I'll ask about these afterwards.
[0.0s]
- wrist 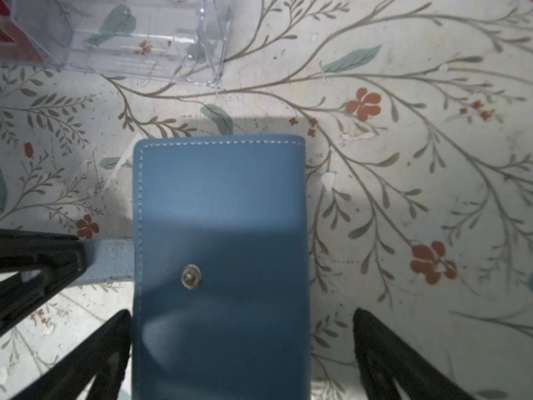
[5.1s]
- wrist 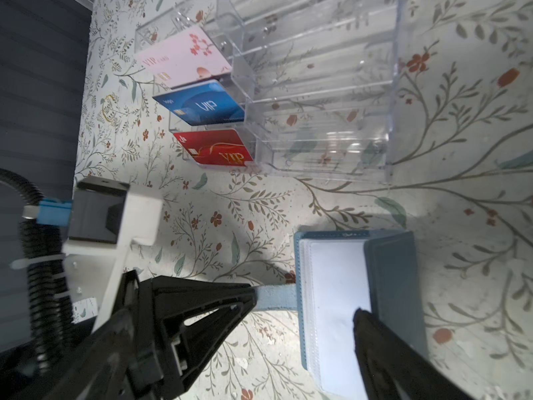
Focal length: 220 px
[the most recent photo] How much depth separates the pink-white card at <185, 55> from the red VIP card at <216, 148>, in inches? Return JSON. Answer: {"estimate_in": 1.9}
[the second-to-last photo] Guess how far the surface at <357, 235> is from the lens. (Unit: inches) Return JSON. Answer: {"estimate_in": 4.5}
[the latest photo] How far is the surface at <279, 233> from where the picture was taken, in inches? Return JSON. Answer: {"estimate_in": 8.5}
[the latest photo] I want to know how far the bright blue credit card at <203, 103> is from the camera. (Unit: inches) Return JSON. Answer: {"estimate_in": 7.7}
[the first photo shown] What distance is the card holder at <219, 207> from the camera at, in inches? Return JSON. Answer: {"estimate_in": 3.4}
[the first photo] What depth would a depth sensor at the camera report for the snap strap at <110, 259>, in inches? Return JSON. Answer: {"estimate_in": 4.1}
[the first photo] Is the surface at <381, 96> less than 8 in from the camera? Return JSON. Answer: {"estimate": true}
